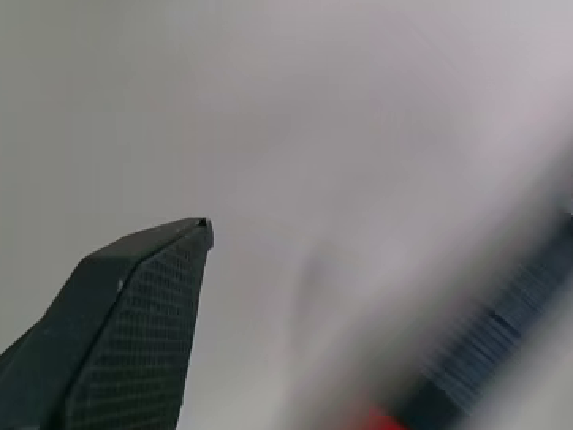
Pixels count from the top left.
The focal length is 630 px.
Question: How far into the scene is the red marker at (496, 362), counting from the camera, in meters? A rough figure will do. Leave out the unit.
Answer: 0.13

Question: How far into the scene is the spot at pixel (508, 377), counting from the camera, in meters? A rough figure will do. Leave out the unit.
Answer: 0.13

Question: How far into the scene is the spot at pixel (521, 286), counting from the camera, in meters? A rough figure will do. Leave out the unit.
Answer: 0.14

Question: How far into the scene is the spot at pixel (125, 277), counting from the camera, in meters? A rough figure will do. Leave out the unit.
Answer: 0.07

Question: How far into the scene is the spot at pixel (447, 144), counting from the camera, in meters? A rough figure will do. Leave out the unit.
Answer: 0.15

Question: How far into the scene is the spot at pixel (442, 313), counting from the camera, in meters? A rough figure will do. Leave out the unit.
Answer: 0.14

